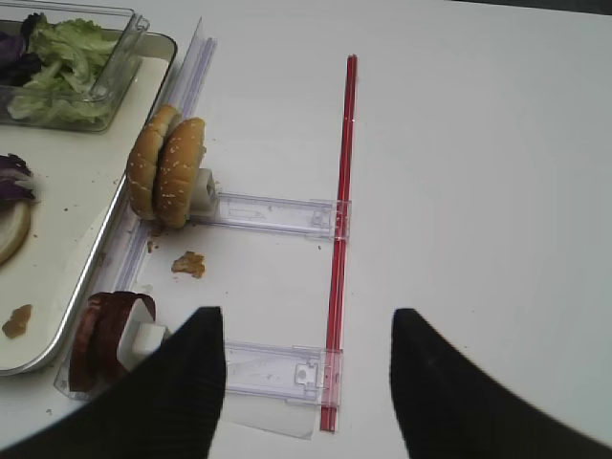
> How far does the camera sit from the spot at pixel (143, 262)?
36.6 centimeters
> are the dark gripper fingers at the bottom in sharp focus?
no, they look blurry while the stuff on the table is clearer.
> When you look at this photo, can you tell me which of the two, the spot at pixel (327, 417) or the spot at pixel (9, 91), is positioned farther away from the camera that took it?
the spot at pixel (9, 91)
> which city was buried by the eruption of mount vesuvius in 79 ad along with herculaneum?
that was pompeii.
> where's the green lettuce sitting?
it's in a clear plastic bin at the top left.
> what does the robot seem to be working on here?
it looks like it's set up to put together burgers or sandwiches.
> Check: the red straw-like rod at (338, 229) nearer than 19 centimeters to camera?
no
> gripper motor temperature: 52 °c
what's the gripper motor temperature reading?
the gripper motor is at 52 °c.
